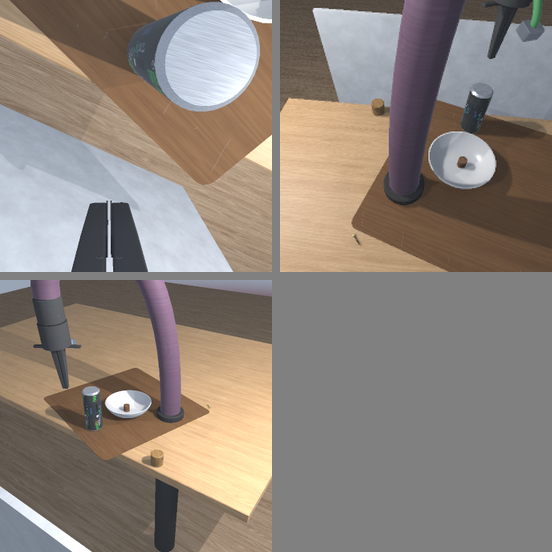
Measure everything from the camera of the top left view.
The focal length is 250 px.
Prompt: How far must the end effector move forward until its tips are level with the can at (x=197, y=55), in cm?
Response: 3.8

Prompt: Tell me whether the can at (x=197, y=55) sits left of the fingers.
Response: No

